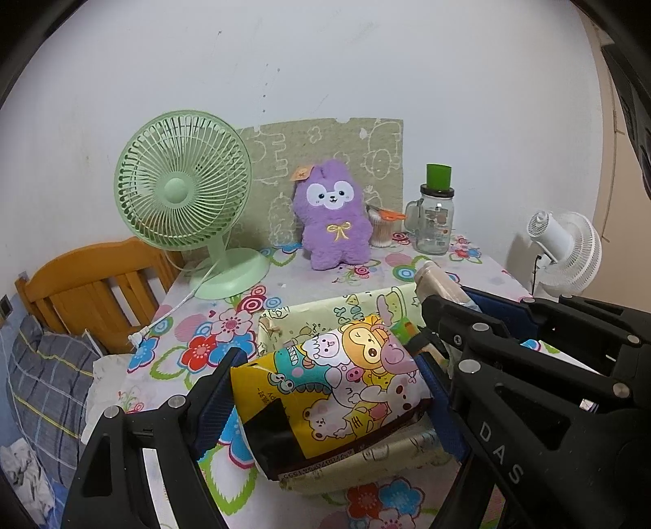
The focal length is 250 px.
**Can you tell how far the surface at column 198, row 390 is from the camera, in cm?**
7.7 cm

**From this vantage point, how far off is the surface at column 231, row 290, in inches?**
16.8 in

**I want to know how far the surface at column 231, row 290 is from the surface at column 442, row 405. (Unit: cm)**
41.4 cm

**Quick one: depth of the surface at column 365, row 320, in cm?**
11.0 cm

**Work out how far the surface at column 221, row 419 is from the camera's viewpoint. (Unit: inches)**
3.0 in

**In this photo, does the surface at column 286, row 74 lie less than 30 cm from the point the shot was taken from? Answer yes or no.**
No

